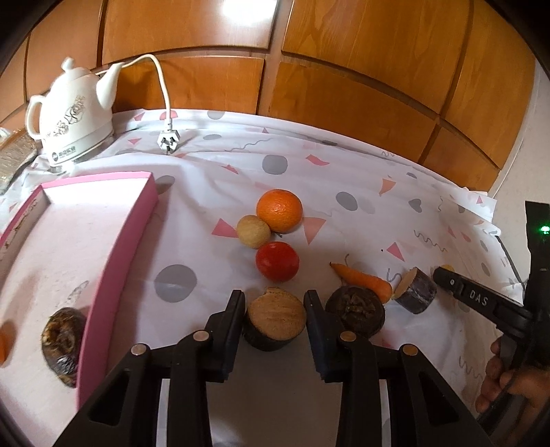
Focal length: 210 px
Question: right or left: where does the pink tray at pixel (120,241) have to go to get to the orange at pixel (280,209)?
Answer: right

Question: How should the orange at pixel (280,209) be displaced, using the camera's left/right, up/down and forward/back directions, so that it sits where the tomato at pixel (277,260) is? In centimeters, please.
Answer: left by 0, down by 4, back by 3

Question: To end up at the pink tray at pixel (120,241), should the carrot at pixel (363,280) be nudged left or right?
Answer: left

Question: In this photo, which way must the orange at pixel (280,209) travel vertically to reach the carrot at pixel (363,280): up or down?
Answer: down

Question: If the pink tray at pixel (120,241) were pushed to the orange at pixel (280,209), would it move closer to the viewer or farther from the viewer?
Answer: farther

